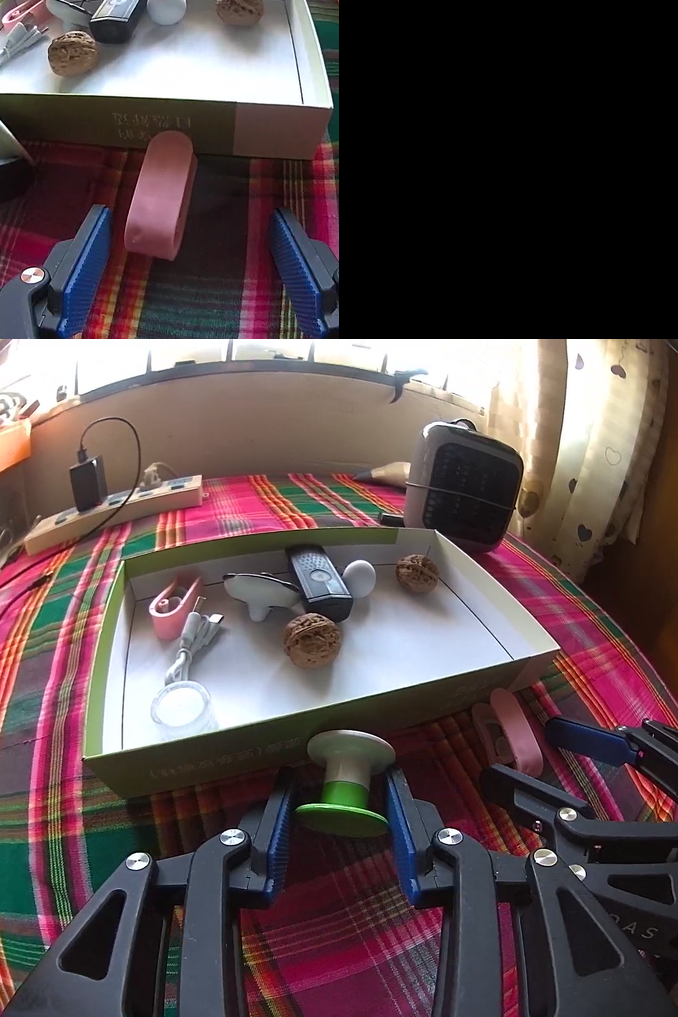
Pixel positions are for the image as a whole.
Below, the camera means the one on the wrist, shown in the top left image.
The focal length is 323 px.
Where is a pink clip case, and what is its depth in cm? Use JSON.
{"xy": [162, 203], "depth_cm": 10.9}
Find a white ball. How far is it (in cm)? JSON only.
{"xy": [166, 5], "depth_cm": 19.6}
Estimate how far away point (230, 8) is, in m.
0.19
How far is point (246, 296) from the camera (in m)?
0.10
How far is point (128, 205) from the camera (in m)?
0.13
